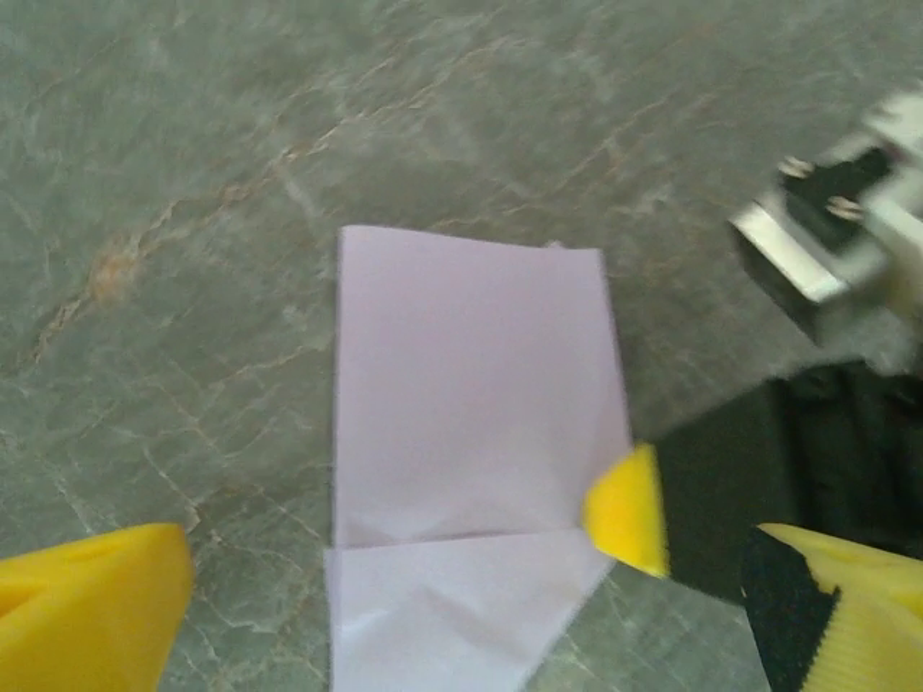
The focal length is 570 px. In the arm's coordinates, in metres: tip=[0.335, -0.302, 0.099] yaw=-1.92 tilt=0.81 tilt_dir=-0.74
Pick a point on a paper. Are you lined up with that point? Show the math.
Paper: pixel (482, 418)
Spot straight below the gripper: (359, 538)
Gap right in the image ≈ 0.040 m
Gap up in the image ≈ 0.038 m
Image right, in the arm's axes = (cos(yaw), sin(yaw)) = (cos(-1.92), sin(-1.92)) = (-0.342, -0.940)
Image up, in the arm's axes = (-sin(yaw), cos(yaw)) = (0.940, -0.342)
Move = gap right * image right + gap up * image up = 0.040 * (-0.342, -0.940) + 0.038 * (0.940, -0.342) = (0.022, -0.051) m
New position = tip + move = (0.335, -0.302) + (0.022, -0.051) = (0.357, -0.353) m
Distance to move = sqrt(0.022^2 + (-0.051)^2) = 0.056 m
Lined up (within 0.02 m)? 0.056 >= 0.02, so no
